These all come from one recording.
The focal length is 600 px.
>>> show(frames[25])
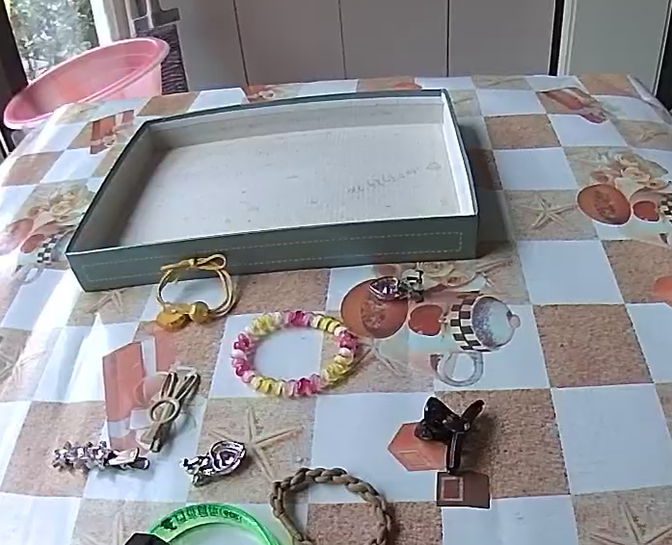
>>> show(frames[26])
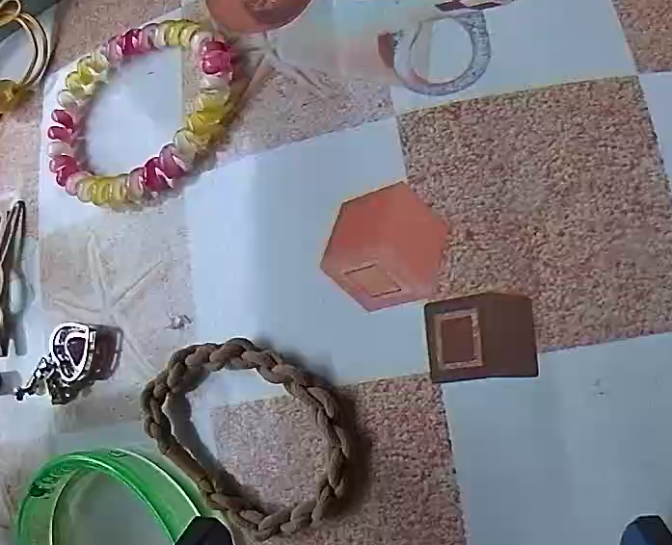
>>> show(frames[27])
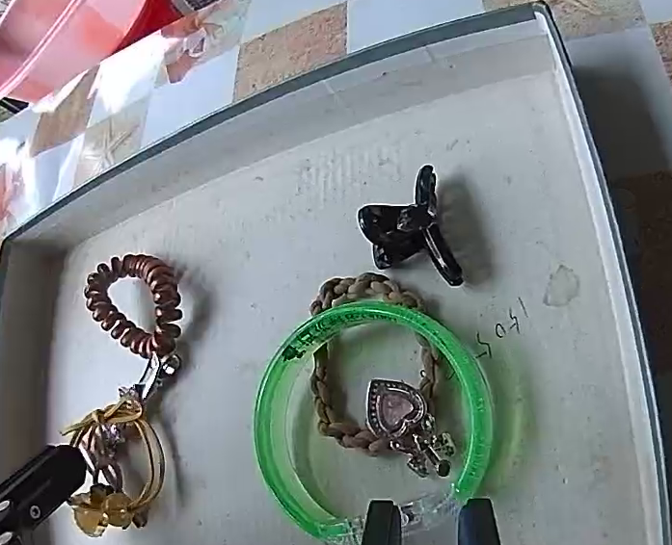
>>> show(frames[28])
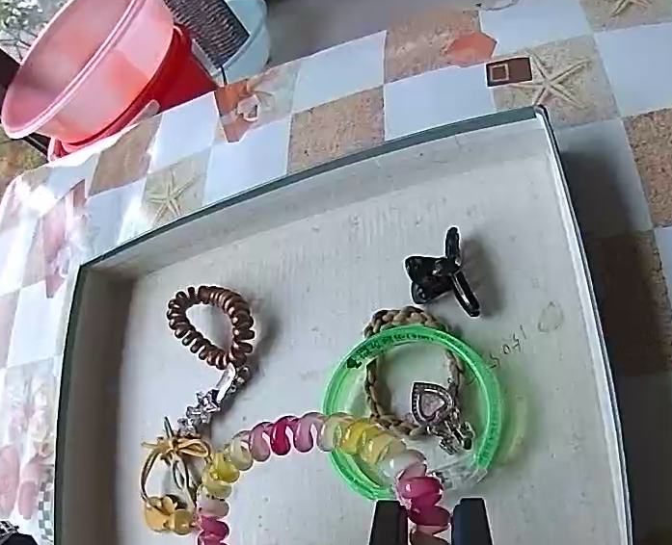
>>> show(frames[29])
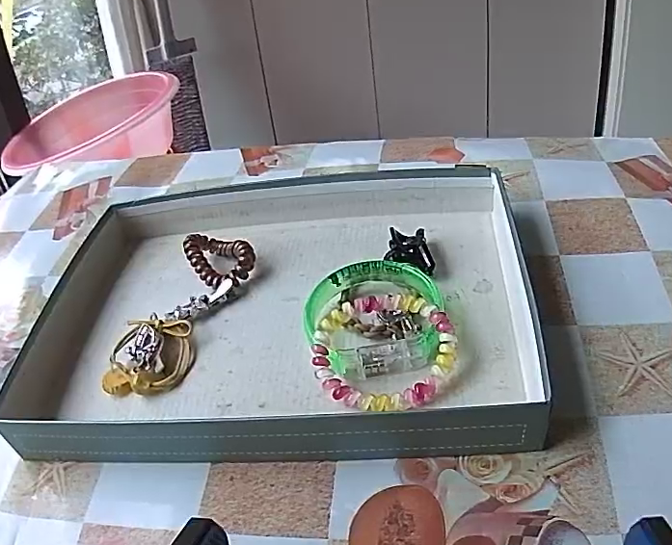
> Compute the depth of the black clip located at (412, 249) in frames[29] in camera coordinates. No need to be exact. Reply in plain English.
Depth: 0.36m.
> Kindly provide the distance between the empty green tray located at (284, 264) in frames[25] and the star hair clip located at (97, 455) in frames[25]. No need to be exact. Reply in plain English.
Roughly 0.17m.
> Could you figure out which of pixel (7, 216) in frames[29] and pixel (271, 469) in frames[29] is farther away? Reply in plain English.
Probably pixel (7, 216) in frames[29].
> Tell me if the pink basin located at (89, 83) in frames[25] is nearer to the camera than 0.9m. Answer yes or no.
no
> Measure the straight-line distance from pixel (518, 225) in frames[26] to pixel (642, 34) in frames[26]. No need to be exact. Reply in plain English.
It comes to 0.06m.
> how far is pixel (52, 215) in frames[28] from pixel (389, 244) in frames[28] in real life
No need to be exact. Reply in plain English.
It's about 0.31m.
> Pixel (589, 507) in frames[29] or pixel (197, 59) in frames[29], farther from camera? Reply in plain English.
Pixel (197, 59) in frames[29], I'd say.
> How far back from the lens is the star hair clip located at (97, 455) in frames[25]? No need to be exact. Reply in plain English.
0.30m from the camera.
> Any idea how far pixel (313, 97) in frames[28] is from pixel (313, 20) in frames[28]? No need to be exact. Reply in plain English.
The distance is about 1.08m.
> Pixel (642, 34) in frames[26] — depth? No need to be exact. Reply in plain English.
Estimated at 0.13m.
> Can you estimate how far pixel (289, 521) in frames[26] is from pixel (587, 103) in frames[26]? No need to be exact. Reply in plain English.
Approximately 0.13m.
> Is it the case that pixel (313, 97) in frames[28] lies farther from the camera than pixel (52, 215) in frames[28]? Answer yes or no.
no
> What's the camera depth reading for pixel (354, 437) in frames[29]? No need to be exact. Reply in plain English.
It's about 0.25m away.
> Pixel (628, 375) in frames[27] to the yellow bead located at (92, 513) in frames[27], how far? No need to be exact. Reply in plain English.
Estimated: 0.21m.
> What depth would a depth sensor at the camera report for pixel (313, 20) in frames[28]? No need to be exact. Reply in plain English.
1.33m from the camera.
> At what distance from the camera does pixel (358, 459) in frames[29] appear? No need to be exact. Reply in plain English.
I'd say 0.26m.
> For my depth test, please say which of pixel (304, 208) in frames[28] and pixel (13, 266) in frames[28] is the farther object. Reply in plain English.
Pixel (13, 266) in frames[28] lies farther out.
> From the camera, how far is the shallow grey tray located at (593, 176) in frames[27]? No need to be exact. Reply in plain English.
The camera is 0.15m from the shallow grey tray located at (593, 176) in frames[27].
